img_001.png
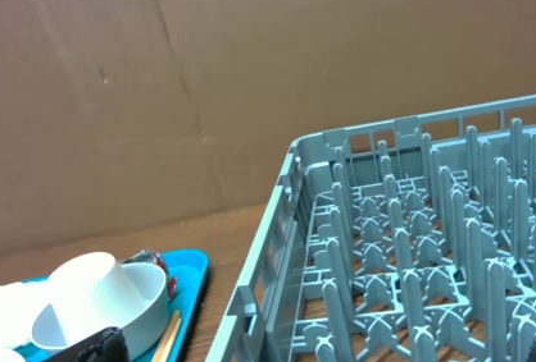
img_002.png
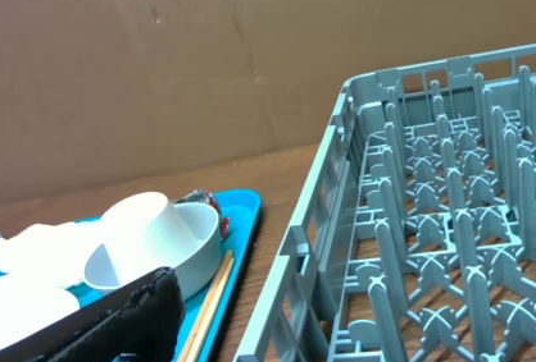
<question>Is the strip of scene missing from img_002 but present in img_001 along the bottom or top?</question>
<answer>top</answer>
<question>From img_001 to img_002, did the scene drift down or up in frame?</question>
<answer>up</answer>
